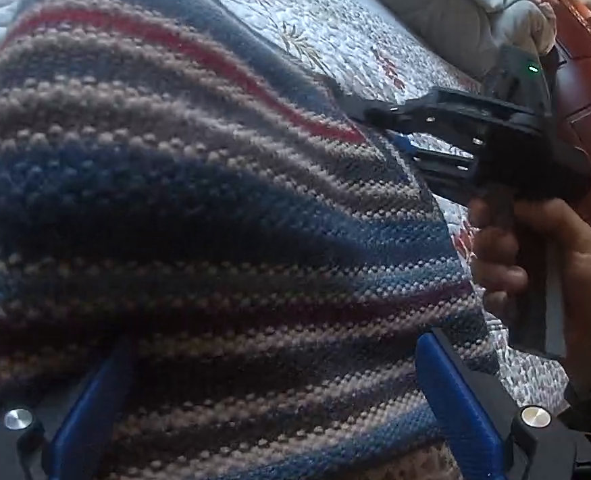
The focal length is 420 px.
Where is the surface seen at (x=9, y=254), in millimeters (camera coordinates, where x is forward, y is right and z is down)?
(81, -67, 4)

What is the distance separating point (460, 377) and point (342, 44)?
510 millimetres

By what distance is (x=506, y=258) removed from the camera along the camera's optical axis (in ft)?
0.66

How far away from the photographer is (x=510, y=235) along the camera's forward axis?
0.654ft

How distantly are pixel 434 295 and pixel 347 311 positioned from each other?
0.05 metres

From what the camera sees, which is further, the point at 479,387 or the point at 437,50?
the point at 437,50

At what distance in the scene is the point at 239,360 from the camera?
12.7 centimetres

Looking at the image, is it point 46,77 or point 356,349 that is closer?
point 46,77

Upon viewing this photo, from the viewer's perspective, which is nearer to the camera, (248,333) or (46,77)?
(46,77)

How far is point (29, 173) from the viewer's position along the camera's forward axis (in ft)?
0.26

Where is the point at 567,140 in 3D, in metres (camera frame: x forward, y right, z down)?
(1.111, 0.887, -0.310)

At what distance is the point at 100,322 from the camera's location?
9.7 centimetres

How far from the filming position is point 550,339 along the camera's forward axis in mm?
176

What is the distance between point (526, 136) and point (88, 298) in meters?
0.20

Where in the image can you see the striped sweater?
[168,166]

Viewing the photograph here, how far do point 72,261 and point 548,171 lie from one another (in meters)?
0.21

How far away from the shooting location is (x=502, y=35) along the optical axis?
90.0cm

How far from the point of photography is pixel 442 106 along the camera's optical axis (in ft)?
0.59
